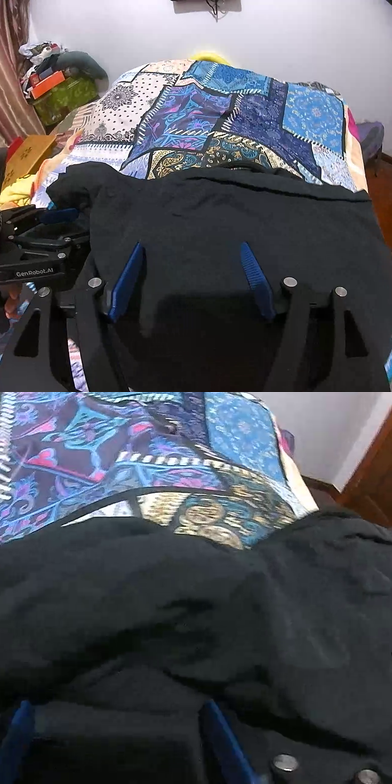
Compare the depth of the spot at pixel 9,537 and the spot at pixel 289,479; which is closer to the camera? The spot at pixel 9,537
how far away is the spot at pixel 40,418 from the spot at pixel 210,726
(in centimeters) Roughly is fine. About 35 cm
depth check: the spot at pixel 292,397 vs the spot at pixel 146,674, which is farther The spot at pixel 292,397
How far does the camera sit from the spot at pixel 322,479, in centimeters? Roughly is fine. About 198 cm
